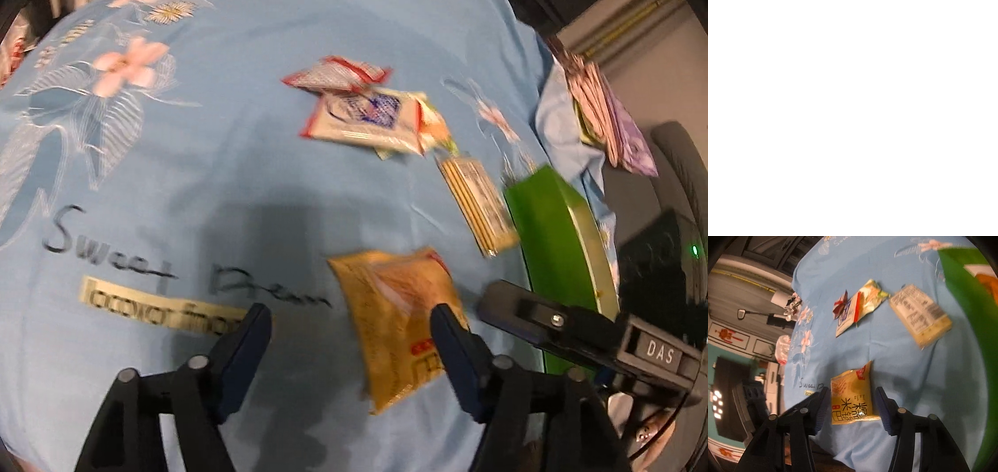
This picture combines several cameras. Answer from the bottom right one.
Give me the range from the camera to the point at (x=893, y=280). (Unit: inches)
6.9in.
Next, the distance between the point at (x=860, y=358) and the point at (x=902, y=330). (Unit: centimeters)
8.3cm.
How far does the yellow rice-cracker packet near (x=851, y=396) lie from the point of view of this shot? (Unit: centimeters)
13.7cm.
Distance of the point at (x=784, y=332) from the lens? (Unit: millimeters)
1745mm.
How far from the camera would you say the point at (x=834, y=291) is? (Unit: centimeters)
33.6cm.
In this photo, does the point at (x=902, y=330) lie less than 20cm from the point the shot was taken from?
Yes.
